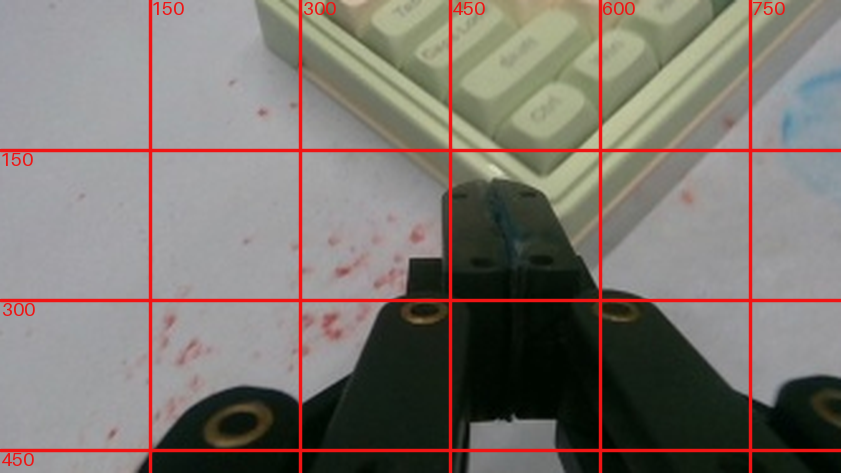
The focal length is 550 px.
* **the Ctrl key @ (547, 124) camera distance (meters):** 0.135
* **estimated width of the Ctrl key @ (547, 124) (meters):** 0.021
